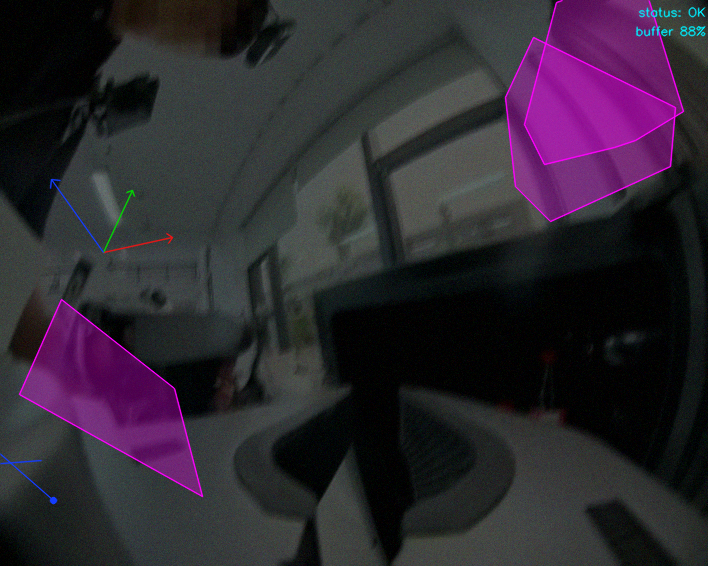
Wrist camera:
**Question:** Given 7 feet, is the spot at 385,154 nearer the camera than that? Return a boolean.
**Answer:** true

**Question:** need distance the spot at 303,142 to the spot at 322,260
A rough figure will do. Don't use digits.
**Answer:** four feet

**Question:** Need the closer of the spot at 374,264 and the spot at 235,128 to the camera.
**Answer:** the spot at 374,264

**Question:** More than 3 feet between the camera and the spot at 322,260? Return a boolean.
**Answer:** true

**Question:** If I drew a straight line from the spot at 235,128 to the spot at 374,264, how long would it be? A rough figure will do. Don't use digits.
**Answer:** seven feet

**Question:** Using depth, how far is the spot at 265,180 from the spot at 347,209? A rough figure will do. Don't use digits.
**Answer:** five feet

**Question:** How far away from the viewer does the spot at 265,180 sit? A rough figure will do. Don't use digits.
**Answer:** seven feet

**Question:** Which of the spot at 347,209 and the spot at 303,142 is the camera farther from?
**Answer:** the spot at 303,142

